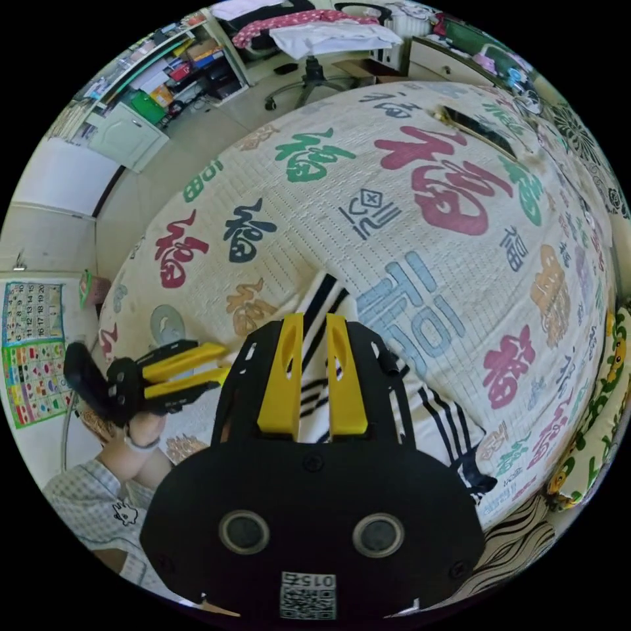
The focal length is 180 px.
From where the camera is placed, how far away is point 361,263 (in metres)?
0.167

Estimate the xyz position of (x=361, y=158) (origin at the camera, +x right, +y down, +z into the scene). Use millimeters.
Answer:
(51, -186, 161)

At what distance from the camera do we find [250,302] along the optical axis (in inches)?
7.28

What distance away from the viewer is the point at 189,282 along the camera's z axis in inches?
7.70

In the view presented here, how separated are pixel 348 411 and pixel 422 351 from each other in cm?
13.8

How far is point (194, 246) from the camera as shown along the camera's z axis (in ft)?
0.628

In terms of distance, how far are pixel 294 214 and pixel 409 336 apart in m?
0.170

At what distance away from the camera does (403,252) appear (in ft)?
0.527

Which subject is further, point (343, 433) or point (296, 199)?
point (296, 199)

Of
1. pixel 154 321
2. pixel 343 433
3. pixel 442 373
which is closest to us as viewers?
pixel 343 433

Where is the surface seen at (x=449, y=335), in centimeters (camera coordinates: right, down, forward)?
(13.5, 1.6, 16.1)

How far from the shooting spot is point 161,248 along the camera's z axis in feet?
0.645

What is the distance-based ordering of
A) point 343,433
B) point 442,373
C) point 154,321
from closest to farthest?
1. point 343,433
2. point 442,373
3. point 154,321

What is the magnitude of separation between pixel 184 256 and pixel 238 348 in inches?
5.60

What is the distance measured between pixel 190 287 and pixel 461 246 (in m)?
0.317

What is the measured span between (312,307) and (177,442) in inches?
12.81

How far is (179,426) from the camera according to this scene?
0.213 m

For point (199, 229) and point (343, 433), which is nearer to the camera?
point (343, 433)

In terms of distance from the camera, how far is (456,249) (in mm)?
152

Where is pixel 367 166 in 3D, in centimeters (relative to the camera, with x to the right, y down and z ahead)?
(5.6, -17.2, 16.0)

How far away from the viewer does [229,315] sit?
19.0cm

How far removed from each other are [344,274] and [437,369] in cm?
13.8
